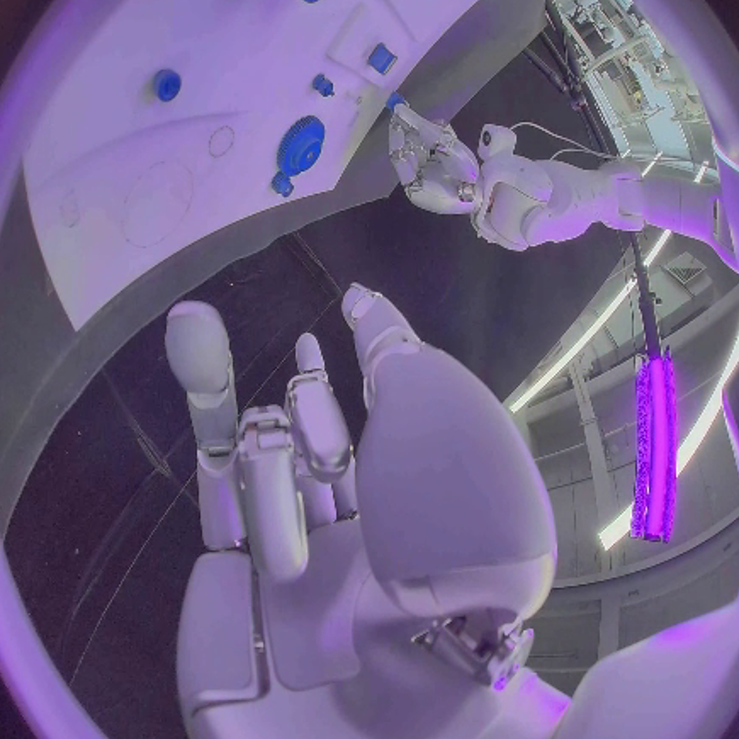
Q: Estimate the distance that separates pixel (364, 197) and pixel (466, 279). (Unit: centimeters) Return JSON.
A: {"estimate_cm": 63.7}
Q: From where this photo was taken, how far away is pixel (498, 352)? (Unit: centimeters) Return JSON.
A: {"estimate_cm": 107.8}
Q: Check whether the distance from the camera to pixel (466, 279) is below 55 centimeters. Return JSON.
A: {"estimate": false}
